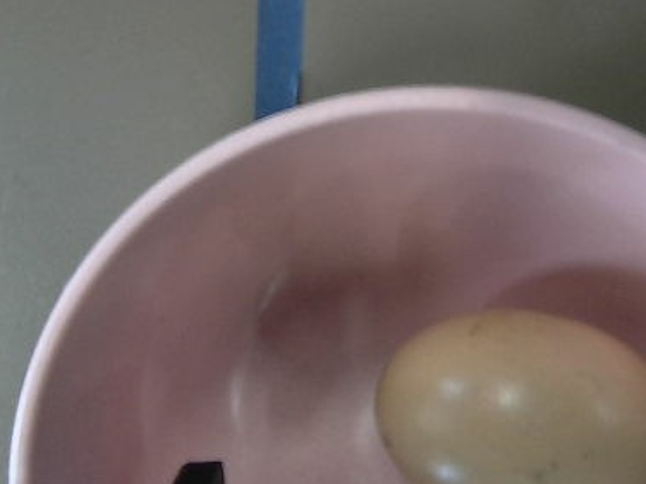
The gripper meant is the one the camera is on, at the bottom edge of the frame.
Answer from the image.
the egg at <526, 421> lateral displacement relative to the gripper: right: 1.0 centimetres
